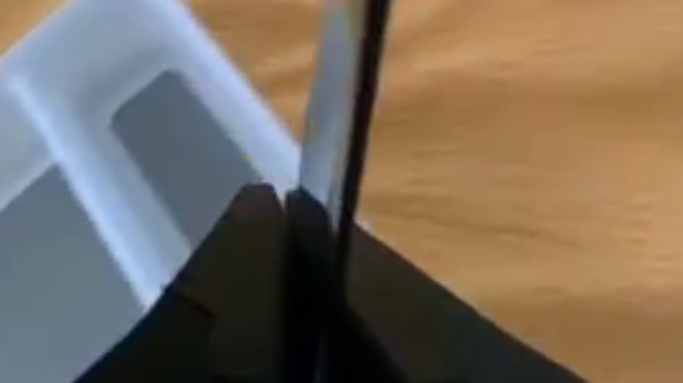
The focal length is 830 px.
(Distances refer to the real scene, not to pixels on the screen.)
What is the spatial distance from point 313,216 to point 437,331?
0.083 ft

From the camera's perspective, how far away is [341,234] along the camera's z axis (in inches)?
3.27

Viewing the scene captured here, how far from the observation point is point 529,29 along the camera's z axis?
0.276 meters

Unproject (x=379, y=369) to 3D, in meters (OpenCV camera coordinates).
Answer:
(0.003, 0.014, 0.070)

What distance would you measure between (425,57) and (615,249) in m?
0.088

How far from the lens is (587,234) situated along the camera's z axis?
254 millimetres

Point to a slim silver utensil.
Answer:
[359, 13]

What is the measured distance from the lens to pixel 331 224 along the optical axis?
8.5 cm

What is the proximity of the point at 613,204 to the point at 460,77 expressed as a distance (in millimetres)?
63

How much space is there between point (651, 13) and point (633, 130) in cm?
3.5

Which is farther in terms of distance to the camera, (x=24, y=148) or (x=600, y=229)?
(x=24, y=148)

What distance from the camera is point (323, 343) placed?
0.086 meters

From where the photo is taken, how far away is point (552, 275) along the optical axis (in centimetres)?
25.5

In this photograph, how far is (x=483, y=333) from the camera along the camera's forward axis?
0.071 metres

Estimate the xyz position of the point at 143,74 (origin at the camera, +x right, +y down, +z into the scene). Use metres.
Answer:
(-0.078, -0.046, 0.318)

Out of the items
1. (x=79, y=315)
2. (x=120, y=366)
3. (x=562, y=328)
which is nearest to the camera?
(x=120, y=366)

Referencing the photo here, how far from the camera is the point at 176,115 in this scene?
0.314 m

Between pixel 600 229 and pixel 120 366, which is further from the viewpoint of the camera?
pixel 600 229
